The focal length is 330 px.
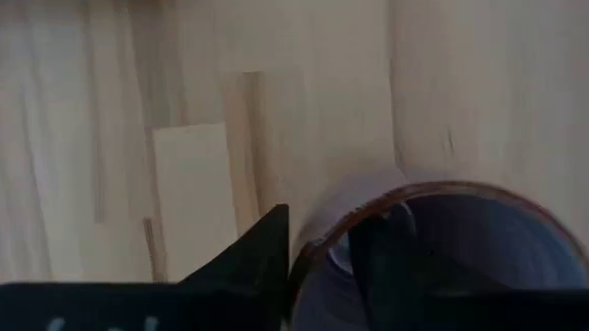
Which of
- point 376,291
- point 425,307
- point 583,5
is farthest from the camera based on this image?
point 583,5

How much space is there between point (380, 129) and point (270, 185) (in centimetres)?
6.9

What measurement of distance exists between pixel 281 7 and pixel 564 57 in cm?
15.7

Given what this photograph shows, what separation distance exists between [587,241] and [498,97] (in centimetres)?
9.9

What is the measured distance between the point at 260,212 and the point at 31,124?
0.455 ft

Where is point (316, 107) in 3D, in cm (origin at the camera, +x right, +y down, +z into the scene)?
(1.2, -3.2, 18.4)

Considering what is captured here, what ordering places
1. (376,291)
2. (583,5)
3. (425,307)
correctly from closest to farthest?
(425,307)
(376,291)
(583,5)

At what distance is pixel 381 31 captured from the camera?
7.06 inches

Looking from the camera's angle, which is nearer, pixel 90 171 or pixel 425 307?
pixel 425 307

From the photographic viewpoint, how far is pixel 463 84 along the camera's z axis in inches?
7.16

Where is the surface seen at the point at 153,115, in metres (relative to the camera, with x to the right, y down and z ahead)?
(-0.079, -0.028, 0.185)

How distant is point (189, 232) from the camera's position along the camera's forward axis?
7.53 inches

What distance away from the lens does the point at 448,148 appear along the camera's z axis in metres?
0.185

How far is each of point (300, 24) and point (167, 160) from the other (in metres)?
0.106

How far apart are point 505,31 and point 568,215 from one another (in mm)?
110

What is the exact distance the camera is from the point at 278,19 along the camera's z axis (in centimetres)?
17.9

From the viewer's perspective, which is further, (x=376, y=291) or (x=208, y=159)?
(x=208, y=159)

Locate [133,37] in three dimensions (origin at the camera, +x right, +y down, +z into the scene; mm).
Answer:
(-88, -70, 181)

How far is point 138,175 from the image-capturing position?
18.8cm

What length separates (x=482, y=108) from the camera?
0.600 ft

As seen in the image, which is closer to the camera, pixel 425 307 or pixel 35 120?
pixel 425 307

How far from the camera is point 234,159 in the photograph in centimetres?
18.7

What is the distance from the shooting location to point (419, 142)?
0.185 metres
